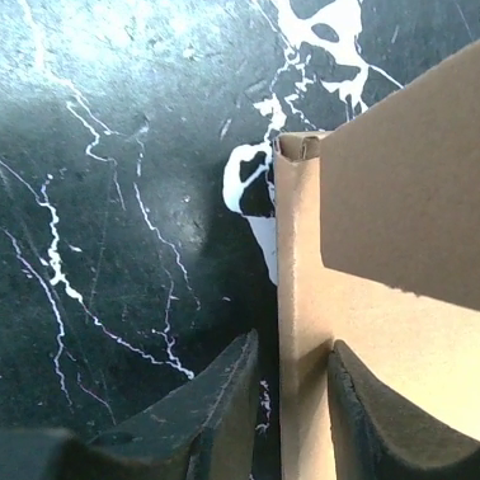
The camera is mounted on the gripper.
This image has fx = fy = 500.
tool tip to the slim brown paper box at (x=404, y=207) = 76 millimetres
